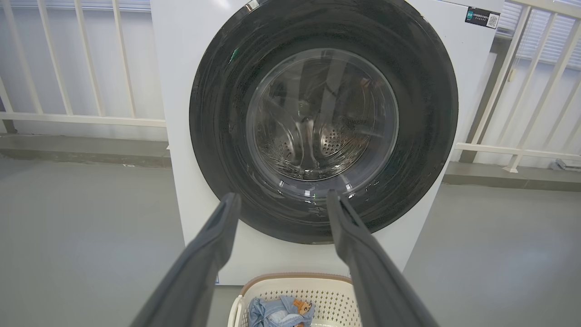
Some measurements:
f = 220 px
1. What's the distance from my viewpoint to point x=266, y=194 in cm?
Roughly 45.3 centimetres.
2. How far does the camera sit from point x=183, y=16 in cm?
Roughly 33.3 centimetres.
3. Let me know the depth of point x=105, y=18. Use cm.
Roughly 98.0 centimetres.
